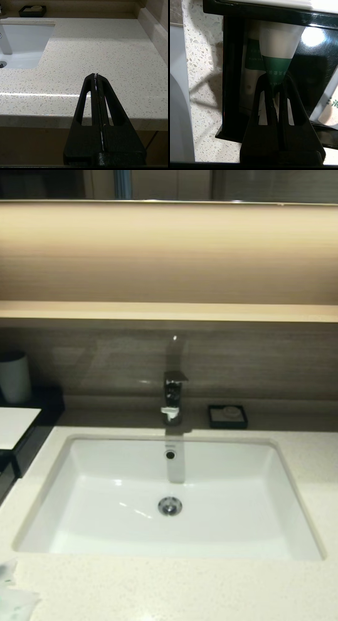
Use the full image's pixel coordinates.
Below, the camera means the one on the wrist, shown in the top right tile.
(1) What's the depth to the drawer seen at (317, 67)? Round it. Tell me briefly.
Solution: Somewhere near 14 centimetres.
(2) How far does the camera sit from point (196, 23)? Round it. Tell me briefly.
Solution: Estimated at 16 centimetres.
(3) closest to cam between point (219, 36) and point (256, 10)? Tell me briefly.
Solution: Looks like point (256, 10).
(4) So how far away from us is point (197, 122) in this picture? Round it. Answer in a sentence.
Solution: I'd estimate 22 centimetres.
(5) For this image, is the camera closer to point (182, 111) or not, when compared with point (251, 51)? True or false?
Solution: false
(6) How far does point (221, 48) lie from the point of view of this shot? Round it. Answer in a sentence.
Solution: It's about 17 centimetres away.
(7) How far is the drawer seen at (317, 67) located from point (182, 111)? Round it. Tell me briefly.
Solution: About 97 centimetres, straight-line.
